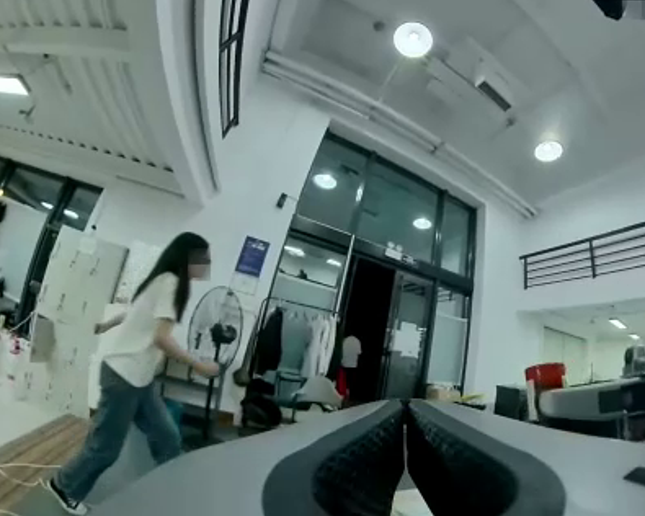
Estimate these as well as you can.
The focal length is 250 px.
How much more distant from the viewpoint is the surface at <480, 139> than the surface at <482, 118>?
~97 centimeters

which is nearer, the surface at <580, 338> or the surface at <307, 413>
the surface at <307, 413>

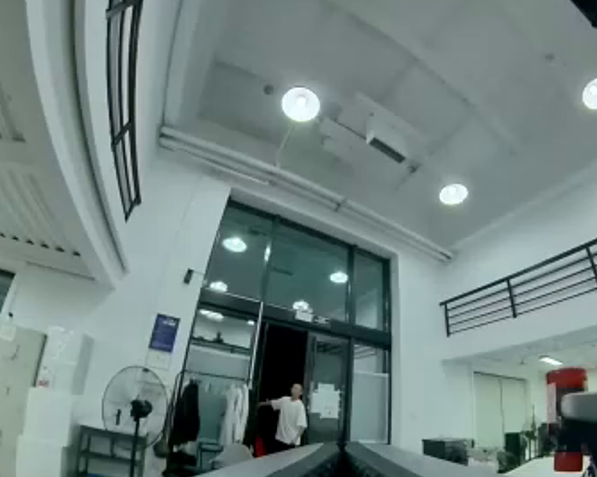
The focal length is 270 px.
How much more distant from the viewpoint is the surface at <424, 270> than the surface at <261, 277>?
~133 centimeters

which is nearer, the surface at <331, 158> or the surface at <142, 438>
the surface at <142, 438>

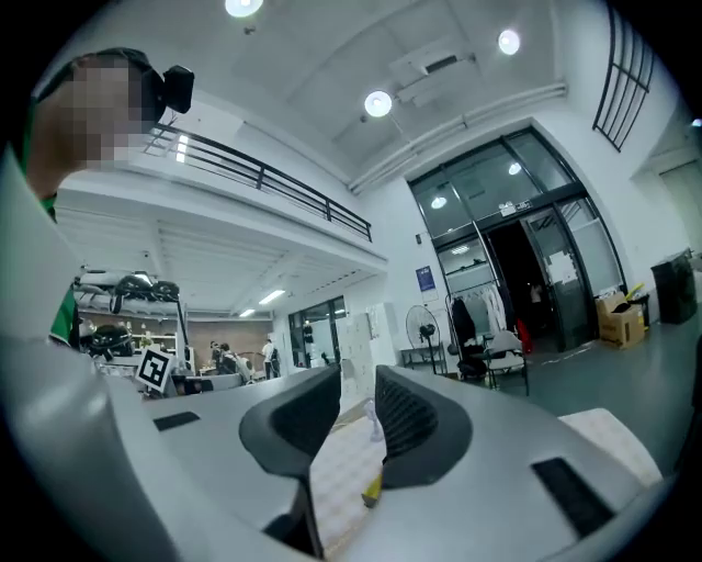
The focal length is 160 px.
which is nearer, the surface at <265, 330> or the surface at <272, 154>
the surface at <272, 154>

